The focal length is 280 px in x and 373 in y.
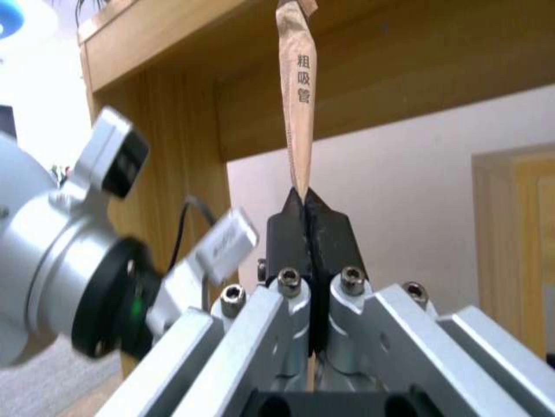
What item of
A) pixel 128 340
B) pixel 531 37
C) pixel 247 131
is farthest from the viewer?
pixel 247 131

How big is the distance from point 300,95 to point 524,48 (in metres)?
0.577

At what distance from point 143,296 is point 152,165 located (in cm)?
47.5

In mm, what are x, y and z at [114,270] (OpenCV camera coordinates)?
(-123, 35, 206)

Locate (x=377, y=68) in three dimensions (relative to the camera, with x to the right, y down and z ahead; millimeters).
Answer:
(214, -229, 613)

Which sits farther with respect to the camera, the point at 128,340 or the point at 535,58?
the point at 535,58

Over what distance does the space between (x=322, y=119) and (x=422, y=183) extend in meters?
0.360

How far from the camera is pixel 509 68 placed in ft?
1.656

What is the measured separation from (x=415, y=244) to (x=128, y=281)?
0.838 m

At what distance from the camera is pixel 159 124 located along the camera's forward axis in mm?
655

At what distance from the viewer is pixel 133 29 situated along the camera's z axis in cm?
48.9

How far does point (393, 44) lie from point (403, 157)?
0.319m

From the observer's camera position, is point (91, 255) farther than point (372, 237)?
No

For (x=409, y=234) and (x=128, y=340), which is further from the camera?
(x=409, y=234)

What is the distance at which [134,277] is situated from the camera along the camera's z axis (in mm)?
214

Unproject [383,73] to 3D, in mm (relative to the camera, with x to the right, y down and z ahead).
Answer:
(224, -218, 609)

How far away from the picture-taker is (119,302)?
209 millimetres

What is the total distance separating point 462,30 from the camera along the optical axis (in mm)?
534

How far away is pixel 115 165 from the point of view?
219 millimetres

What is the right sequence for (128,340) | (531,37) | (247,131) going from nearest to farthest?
(128,340)
(531,37)
(247,131)

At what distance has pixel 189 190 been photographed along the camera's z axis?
723mm

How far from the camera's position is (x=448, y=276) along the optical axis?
0.825 meters

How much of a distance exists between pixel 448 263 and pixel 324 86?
0.536 meters
